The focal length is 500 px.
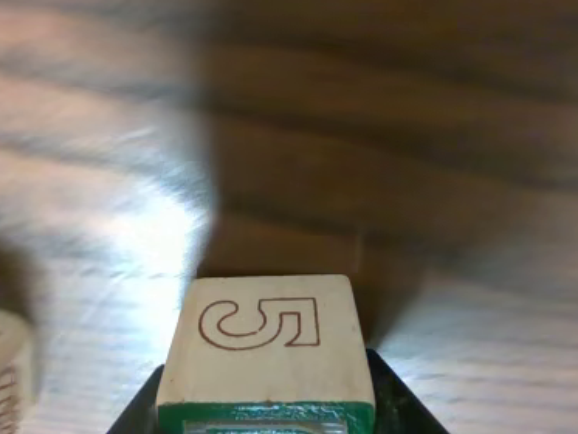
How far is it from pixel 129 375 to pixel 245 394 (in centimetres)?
4.8

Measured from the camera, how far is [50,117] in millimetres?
83

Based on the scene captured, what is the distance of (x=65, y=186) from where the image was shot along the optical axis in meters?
0.09

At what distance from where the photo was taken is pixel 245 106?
80mm

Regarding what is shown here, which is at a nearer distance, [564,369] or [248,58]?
[248,58]

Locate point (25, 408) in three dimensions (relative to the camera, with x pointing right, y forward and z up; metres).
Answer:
(-0.060, 0.109, -0.043)

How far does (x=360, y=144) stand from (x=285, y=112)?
1.3 centimetres

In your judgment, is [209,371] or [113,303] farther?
[113,303]

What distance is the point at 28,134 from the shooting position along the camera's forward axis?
85mm

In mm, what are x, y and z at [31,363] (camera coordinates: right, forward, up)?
(-57, 108, -33)

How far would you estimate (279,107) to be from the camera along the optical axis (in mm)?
80

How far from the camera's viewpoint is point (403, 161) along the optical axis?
83mm

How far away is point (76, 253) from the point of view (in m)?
0.10

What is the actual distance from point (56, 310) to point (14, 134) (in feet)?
0.13

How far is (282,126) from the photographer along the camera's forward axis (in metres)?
0.08

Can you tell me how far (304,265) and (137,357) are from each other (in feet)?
0.14

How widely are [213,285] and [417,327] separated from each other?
0.04 meters

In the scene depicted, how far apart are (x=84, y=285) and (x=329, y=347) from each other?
52 mm

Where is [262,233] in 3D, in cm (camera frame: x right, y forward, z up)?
(-0.5, 9.1, -0.3)

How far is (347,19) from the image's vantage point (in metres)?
0.07

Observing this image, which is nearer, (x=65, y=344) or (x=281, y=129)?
(x=281, y=129)
